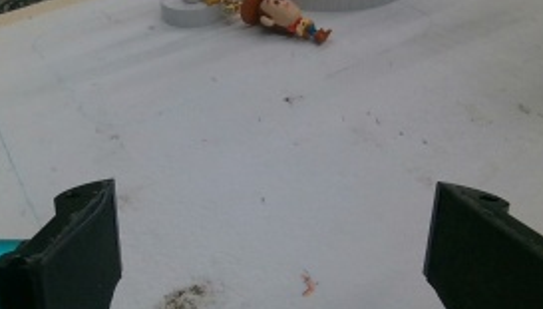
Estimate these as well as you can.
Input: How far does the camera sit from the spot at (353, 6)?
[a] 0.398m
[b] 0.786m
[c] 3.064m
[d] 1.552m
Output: [a]
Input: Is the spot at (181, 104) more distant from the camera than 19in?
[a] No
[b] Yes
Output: [a]
